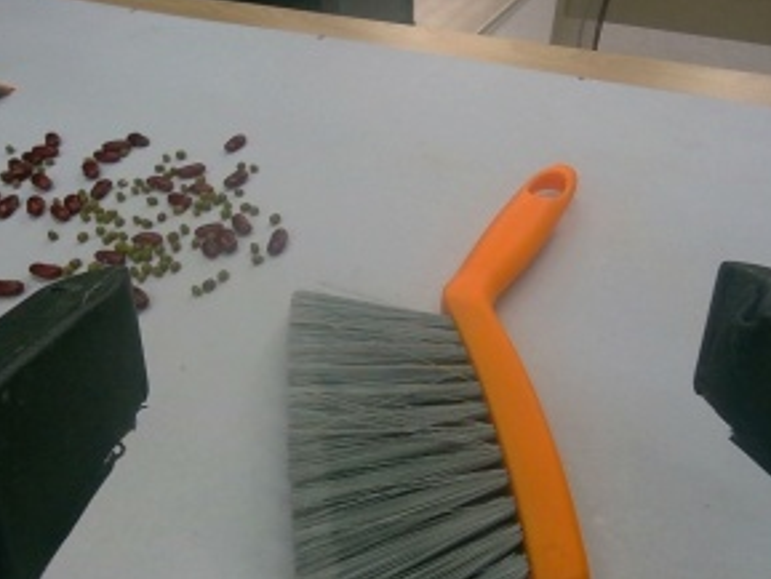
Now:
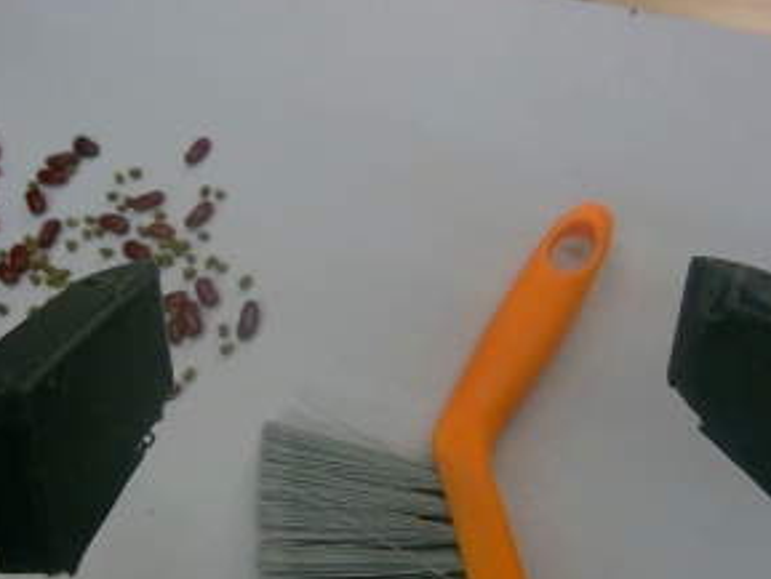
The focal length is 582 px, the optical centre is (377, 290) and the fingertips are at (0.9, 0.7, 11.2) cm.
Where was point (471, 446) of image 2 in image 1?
[479, 300]
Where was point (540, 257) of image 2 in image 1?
[524, 192]
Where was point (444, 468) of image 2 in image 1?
[455, 314]
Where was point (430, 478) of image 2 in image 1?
[444, 321]
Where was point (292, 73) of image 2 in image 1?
[316, 101]
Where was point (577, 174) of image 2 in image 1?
[548, 160]
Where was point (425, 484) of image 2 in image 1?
[440, 324]
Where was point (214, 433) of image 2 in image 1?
[245, 314]
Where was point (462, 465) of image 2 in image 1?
[472, 311]
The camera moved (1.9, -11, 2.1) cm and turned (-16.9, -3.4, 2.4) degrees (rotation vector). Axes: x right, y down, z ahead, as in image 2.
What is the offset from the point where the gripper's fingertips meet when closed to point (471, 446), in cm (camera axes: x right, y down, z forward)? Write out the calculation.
Match in image 1: (479, 300)
Lens distortion: small
Without the rotation = (479, 300) rotated by (16.9, 3.4, -2.4) degrees = (517, 118)
Shift in y = 118 − 446 = -328 px
Pixels from centre = 118 − 290 = -172 px
Depth = (focal length × move down − pixels from centre × move ahead) / shift = (582 × (-11) − (-172) × 2.1) / (-328) = (-6402 − (-361.2)) / (-328) = -6040.8 / (-328) = 18.4 cm
Right of the camera = (x − centre x) × depth / focal length = (471 − 377) × 18.4 / 582 = 3.0 cm
Down from the camera = (y − centre y) × depth / focal length = (446 − 290) × 18.4 / 582 = 4.9 cm
From the fingertips = (right, down, depth) − fingertips = (3.0, 4.9, 18.4) − (0.9, 0.7, 11.2) = (2.1, 4.2, 7.2) cm
Between the fingers? no
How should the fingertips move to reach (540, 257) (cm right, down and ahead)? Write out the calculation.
Match in image 1: (524, 192)
Lens distortion: small
Without the rotation = (524, 192) rotated by (16.9, 3.4, -2.4) degrees = (570, -11)
Shift in y = -11 − 257 = -268 px
Pixels from centre = -11 − 290 = -301 px
Depth = (focal length × move down − pixels from centre × move ahead) / shift = (582 × (-11) − (-301) × 2.1) / (-268) = (-6402 − (-632.1)) / (-268) = -5769.9 / (-268) = 21.5 cm
Right of the camera = (x − centre x) × depth / focal length = (540 − 377) × 21.5 / 582 = 6.0 cm
Down from the camera = (y − centre y) × depth / focal length = (257 − 290) × 21.5 / 582 = -1.2 cm
From the fingertips = (right, down, depth) − fingertips = (6.0, -1.2, 21.5) − (0.9, 0.7, 11.2) = (5.1, -1.9, 10.3) cm
Between the fingers? no
